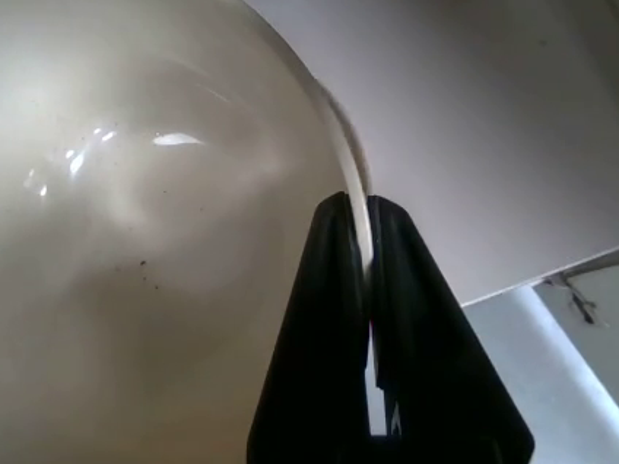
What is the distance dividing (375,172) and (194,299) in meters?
0.099

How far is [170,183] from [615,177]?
0.579 feet

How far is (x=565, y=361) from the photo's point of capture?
52.7 centimetres

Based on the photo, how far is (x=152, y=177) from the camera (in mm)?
183

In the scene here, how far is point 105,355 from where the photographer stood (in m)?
0.180

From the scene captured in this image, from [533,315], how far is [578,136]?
0.400 m

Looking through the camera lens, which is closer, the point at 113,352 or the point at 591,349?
the point at 113,352

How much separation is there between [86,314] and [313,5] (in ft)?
0.593

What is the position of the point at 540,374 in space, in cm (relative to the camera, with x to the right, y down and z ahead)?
(25.8, 15.9, 53.1)

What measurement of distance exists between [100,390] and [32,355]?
2.6 cm

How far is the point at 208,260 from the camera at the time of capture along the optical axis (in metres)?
0.184

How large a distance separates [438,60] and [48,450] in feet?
0.714

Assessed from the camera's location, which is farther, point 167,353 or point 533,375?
point 533,375

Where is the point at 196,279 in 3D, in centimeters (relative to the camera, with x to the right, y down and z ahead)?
(-4.3, 1.8, 18.5)

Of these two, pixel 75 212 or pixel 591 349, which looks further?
pixel 591 349

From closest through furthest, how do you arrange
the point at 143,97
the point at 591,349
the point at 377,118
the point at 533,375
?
the point at 143,97 → the point at 377,118 → the point at 591,349 → the point at 533,375

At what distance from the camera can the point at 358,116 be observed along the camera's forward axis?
0.750ft

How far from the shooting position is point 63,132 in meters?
0.170

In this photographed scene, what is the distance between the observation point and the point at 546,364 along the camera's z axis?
1.744 feet

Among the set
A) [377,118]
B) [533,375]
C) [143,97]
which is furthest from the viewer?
[533,375]

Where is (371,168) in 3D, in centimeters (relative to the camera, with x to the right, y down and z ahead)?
(2.9, -3.0, 22.4)

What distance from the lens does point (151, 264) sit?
18.7 centimetres

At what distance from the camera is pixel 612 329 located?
30.7 cm
